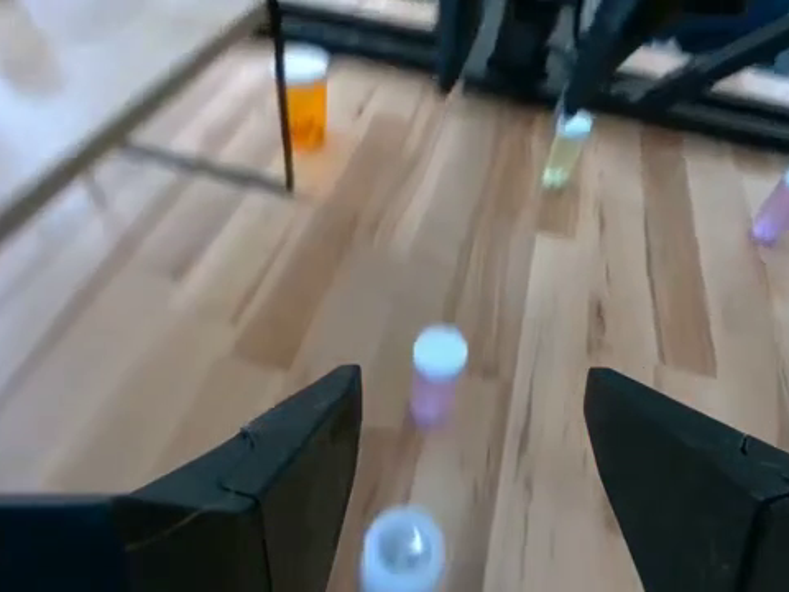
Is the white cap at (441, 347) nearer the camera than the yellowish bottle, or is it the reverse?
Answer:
white cap
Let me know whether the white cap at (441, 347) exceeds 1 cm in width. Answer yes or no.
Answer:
Yes
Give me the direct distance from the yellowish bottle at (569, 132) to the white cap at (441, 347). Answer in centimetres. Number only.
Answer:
23.6
